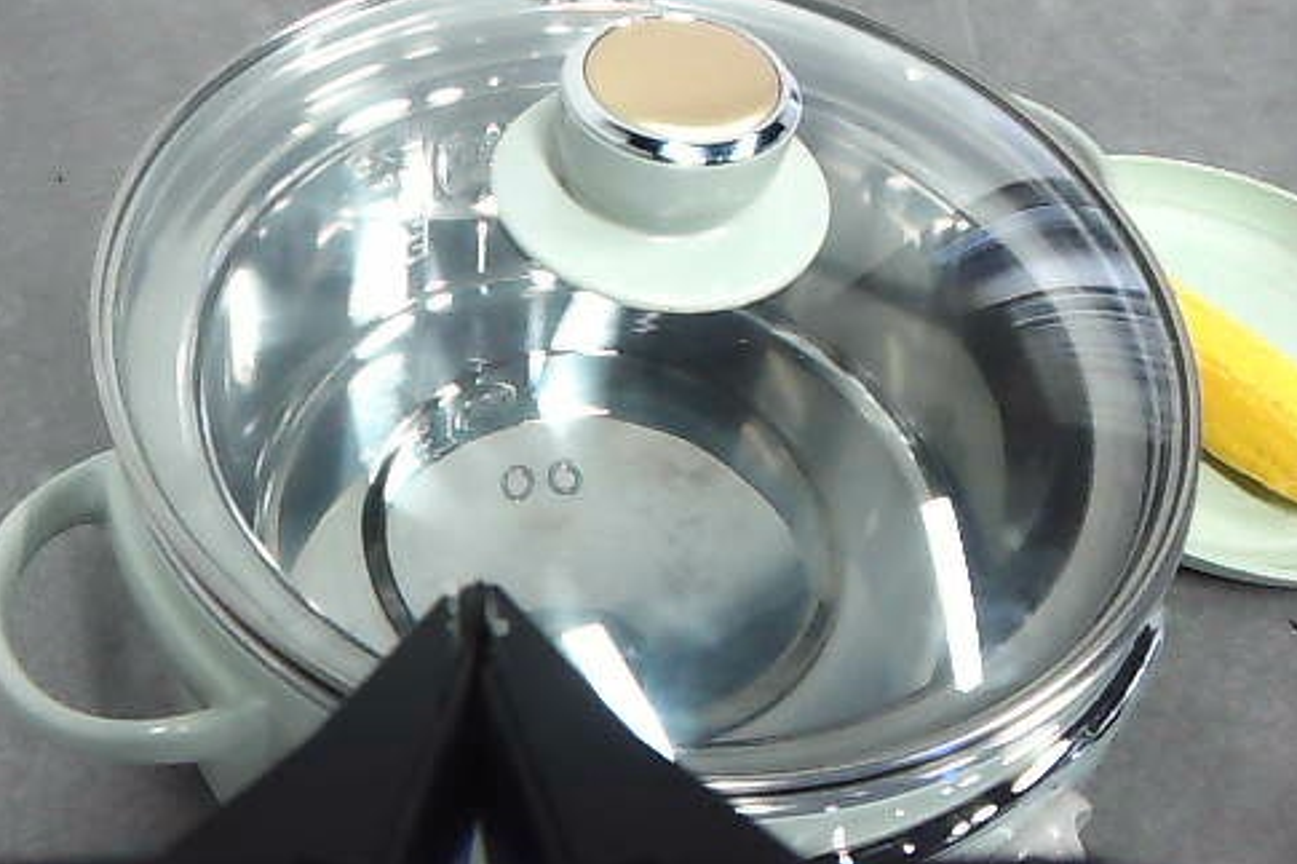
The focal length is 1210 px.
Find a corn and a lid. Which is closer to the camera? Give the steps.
Corn: at (1252, 386), depth: about 39.9 cm
Lid: at (824, 472), depth: about 33.7 cm
Compare the depths: 33.7 < 39.9
Answer: lid
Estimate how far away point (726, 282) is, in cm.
23.3
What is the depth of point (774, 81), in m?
0.235
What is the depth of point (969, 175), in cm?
31.2
